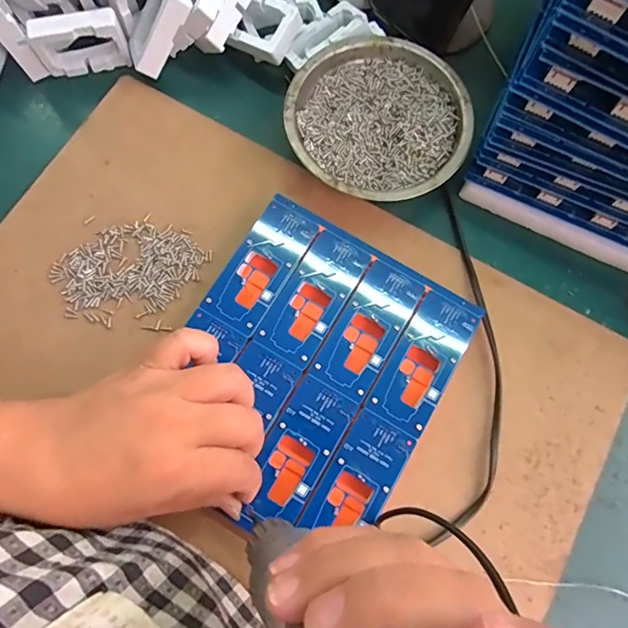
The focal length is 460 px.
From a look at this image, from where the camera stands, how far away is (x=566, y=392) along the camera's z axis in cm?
31.1

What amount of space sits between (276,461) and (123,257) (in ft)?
0.57

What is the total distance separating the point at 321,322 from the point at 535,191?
0.18 metres

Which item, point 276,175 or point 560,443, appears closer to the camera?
point 560,443

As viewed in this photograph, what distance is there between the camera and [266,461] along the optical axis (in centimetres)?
27.5

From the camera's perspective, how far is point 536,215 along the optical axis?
33.4 cm

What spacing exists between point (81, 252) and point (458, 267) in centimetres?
26.6

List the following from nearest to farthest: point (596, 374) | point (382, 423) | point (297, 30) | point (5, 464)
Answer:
point (5, 464) → point (382, 423) → point (596, 374) → point (297, 30)

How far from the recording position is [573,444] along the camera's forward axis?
0.30m

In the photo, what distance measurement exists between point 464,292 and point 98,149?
286mm

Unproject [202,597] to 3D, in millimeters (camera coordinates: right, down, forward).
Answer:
(-54, 137, 221)

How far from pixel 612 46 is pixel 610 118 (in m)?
0.04

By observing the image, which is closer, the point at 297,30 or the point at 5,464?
the point at 5,464

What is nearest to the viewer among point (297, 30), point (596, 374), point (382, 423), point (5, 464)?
point (5, 464)

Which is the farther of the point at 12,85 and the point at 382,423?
the point at 12,85

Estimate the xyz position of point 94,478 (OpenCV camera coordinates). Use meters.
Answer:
(-0.100, 0.075, 0.208)

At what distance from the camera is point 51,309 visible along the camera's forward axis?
0.31 m

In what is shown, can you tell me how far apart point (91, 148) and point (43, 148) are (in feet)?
0.12

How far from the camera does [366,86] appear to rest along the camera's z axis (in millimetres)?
336

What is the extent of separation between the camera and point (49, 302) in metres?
0.31

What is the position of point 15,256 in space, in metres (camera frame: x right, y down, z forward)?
(-0.207, -0.040, 0.318)

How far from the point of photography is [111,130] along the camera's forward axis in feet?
1.12

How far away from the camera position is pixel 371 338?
11.65 inches
